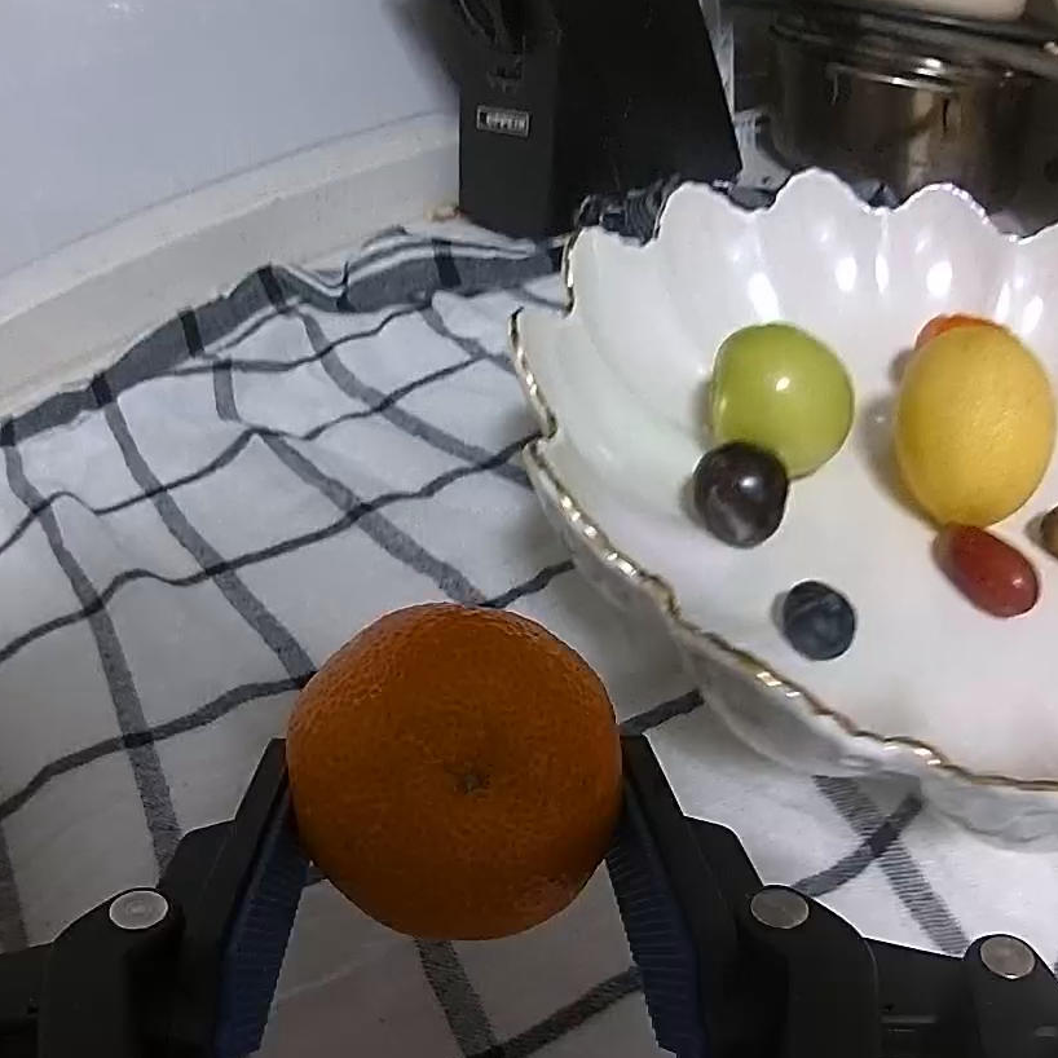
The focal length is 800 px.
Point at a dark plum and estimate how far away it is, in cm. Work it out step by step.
Position in the image: (743, 496)
Edge pixels: (720, 541), (756, 447)
Span in pixels = sqrt((756 - 720)^2 + (541 - 447)^2) = 101 px
Real span ≈ 2.8 cm
Distance from the camera = focal length * real span / span in pixels = 800 * 2.8 / 101 = 22.2 cm
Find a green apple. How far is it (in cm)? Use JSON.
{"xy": [784, 399], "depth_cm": 21.7}
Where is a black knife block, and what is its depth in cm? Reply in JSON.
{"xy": [574, 47], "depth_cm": 33.6}
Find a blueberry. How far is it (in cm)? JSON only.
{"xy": [816, 618], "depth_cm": 18.6}
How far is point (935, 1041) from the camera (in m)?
0.059
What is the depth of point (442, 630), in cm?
10.5
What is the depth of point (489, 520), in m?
0.259
